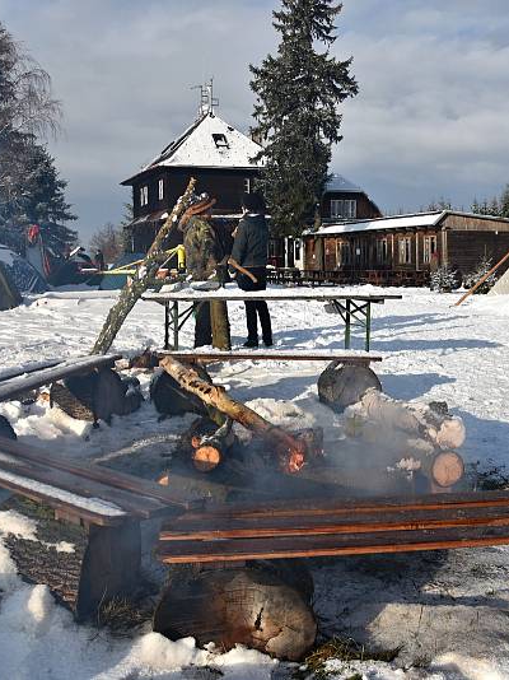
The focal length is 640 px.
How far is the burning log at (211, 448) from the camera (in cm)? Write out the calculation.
Edges: (205, 419), (205, 472)
Real span ≈ 32.4 cm
Span in the image = 472 - 419 = 53 px
Distance = focal length * real span / span in the image = 640 * 32.4 / 53 = 391.2 cm
